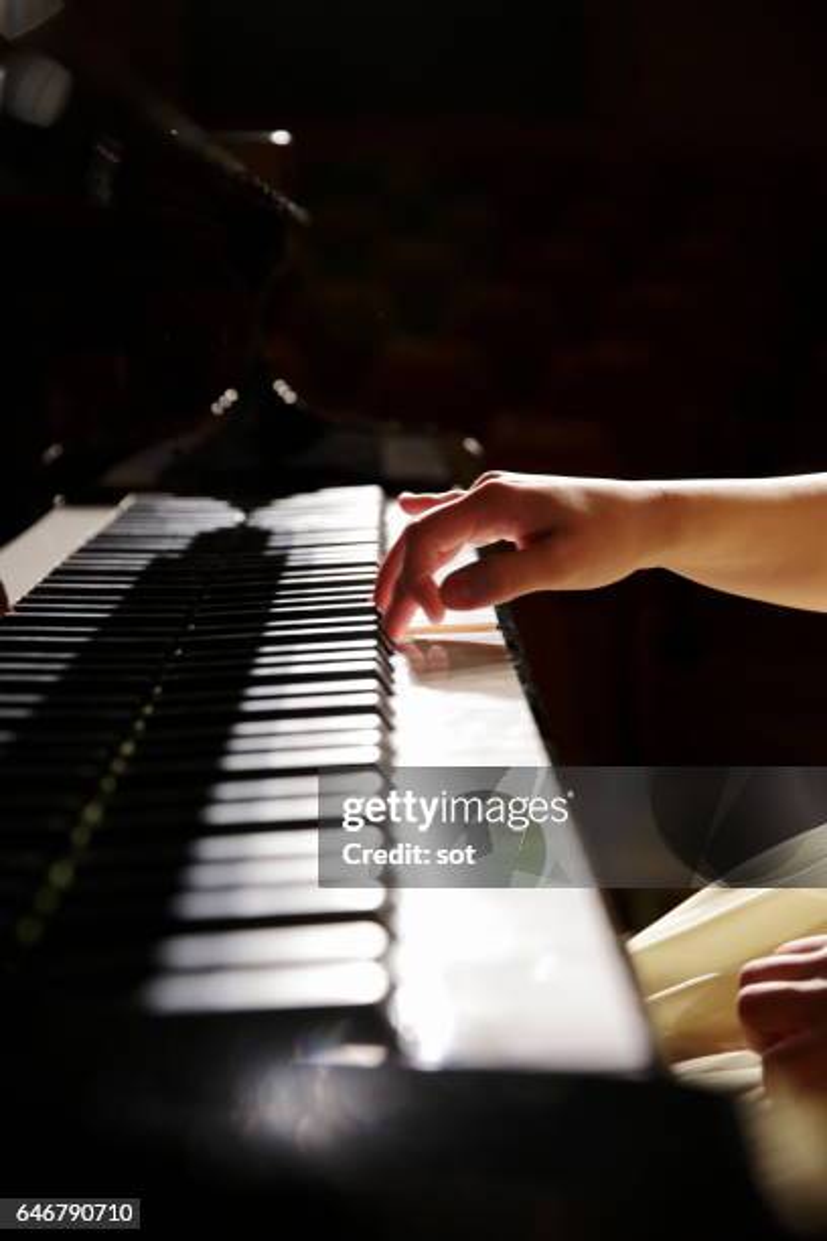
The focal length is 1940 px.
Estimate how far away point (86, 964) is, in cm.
78.2
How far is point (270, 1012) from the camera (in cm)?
75.2
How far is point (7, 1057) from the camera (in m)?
0.735
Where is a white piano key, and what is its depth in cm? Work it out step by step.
Location: (274, 947)
Endpoints: (155, 954), (388, 939)
Size in pixels = sqrt((388 - 155)^2 + (954 - 939)^2) = 233 px
Physical size: about 9.5 cm
Distance = focal length * physical size / size in pixels = 1940 * 9.5 / 233 = 79.1 cm
